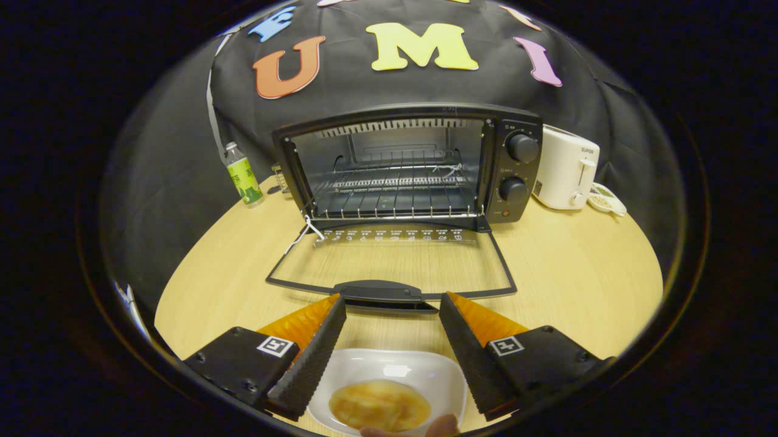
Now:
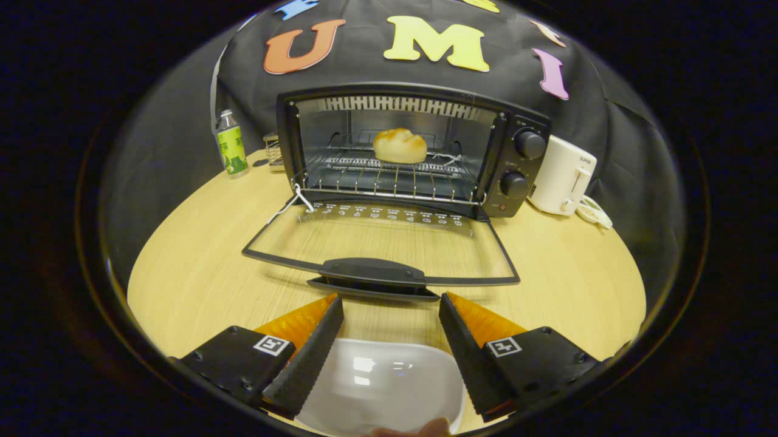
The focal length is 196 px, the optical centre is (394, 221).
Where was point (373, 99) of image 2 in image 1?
[364, 124]
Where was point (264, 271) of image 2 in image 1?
[286, 294]
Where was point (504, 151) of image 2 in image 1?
[497, 158]
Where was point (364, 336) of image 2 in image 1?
[373, 345]
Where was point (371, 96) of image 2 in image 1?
[361, 122]
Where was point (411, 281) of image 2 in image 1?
[410, 299]
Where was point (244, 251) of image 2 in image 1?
[267, 279]
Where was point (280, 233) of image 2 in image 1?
[298, 261]
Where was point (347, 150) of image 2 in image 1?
[351, 172]
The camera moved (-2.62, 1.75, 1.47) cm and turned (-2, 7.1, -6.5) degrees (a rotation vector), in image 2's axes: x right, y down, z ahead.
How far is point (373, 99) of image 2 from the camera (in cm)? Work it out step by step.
Same point in image 1: (364, 124)
Lens distortion: too large to triangulate
Estimated depth ~ 17.9 cm
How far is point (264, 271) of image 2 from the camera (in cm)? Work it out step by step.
Same point in image 1: (286, 294)
Lens distortion: too large to triangulate
Estimated depth ~ 17.8 cm
